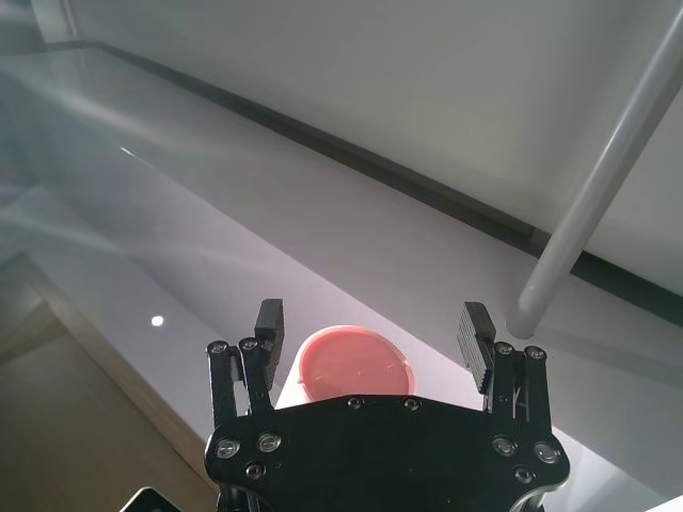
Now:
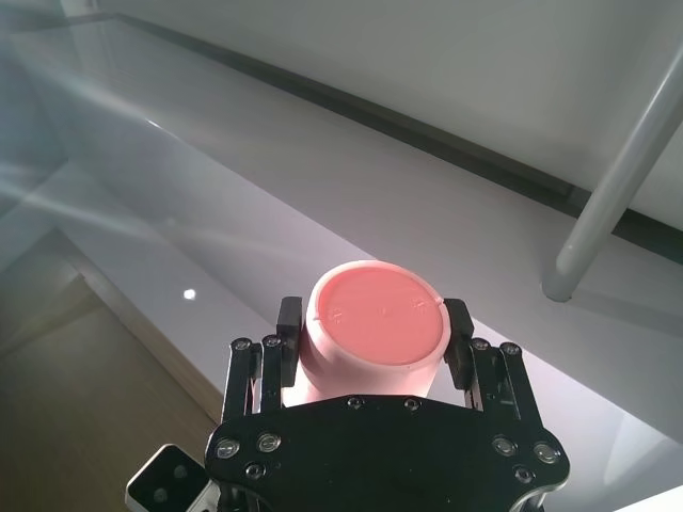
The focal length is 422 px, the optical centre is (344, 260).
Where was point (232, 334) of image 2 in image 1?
[202, 364]
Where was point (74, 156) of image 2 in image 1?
[45, 179]
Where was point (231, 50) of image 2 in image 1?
[211, 84]
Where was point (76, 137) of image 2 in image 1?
[49, 160]
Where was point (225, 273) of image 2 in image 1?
[198, 302]
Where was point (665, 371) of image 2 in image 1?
[618, 406]
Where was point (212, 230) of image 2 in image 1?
[187, 260]
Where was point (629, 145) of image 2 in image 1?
[581, 197]
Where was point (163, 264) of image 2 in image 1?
[134, 291]
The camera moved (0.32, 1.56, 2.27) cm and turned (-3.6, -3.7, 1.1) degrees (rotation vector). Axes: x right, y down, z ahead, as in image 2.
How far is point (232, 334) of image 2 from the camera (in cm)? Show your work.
Same point in image 1: (202, 364)
Lens distortion: small
With the camera's turn undone = (202, 364) rotated by (3.6, 3.7, -1.1) degrees = (235, 337)
Parallax in x = 235 − 232 = 3 px, too small to triangulate
Estimated depth ≈ 126.0 cm
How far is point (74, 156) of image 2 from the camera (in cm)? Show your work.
Same point in image 1: (45, 179)
Lens distortion: small
With the camera's turn undone = (45, 179) rotated by (3.6, 3.7, -1.1) degrees = (79, 161)
Parallax in x = 79 − 74 = 5 px, too small to triangulate
Estimated depth ≈ 166.9 cm
